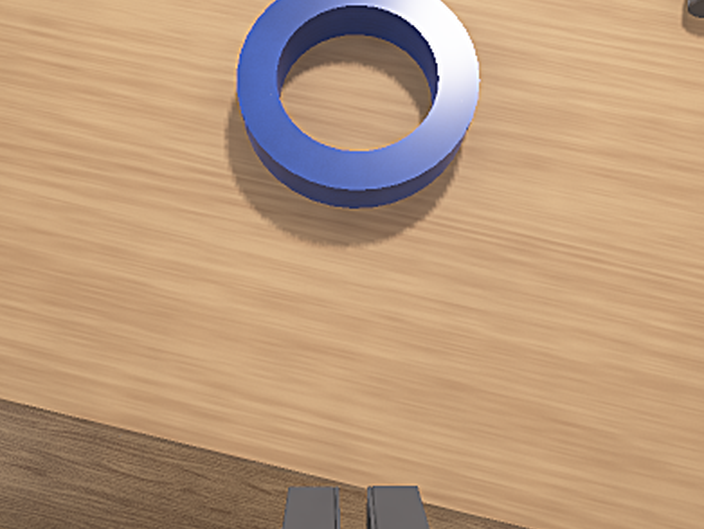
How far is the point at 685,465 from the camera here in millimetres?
303

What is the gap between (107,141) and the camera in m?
0.336

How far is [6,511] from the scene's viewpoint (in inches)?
36.64

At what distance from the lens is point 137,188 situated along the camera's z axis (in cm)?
33.0

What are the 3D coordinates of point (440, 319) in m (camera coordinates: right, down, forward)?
(0.040, 0.025, 0.317)

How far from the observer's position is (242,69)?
1.055 ft

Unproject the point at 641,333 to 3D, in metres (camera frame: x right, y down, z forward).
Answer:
(0.132, 0.032, 0.318)

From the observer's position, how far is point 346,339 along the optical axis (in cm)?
31.3

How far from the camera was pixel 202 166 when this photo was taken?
33.4cm

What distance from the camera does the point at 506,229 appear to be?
330mm

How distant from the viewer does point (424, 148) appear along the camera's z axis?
1.028 feet

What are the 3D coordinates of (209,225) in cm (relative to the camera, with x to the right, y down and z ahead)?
(-6.9, -1.9, 32.6)
